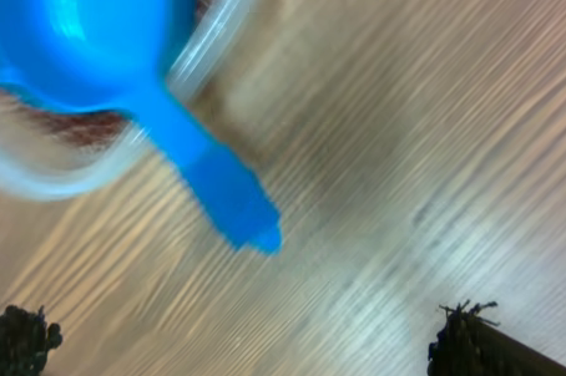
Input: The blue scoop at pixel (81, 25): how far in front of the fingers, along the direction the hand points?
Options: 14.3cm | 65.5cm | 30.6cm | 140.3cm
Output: 14.3cm
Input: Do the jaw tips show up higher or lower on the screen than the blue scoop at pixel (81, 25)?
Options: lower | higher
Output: lower
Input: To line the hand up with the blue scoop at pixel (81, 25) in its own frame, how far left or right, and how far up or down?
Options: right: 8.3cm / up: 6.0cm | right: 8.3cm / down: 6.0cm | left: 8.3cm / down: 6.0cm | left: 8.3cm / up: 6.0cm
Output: left: 8.3cm / up: 6.0cm
